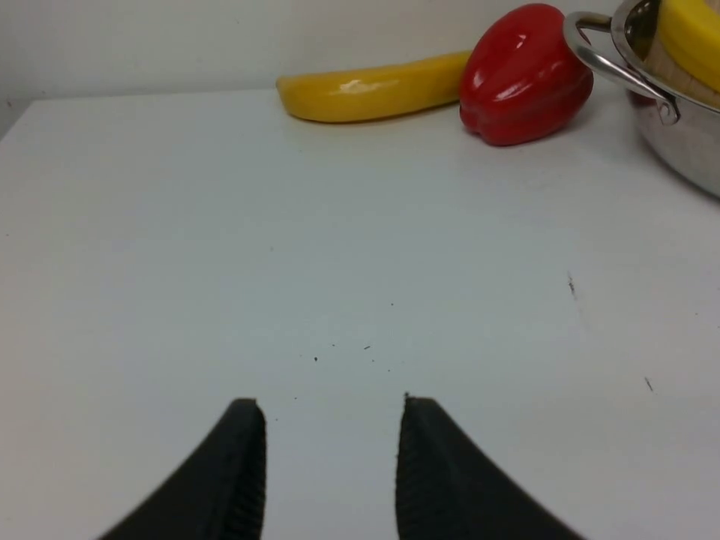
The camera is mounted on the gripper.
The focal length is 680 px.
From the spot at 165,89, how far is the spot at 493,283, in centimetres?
The distance is about 33.3 centimetres.
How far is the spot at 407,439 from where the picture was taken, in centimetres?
That's 10.5 centimetres.
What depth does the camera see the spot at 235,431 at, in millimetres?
It's roughly 98 millimetres from the lens.
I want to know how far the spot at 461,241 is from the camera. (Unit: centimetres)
Somewhere near 38.9 centimetres.
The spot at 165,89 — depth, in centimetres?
Roughly 54.8 centimetres from the viewpoint.
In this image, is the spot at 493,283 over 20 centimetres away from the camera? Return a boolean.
True
